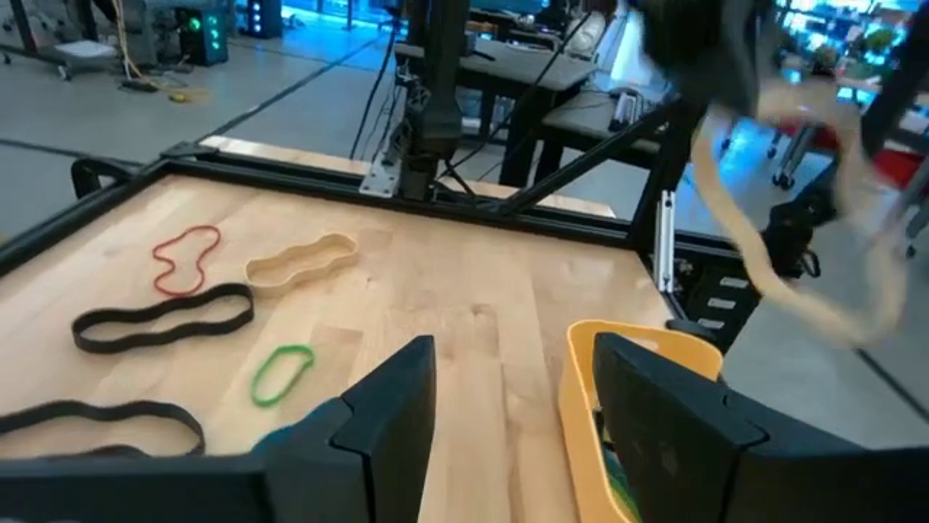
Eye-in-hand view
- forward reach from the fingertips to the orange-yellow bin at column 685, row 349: 11 inches
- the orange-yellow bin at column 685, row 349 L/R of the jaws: right
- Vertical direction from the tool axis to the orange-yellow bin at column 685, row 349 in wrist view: down
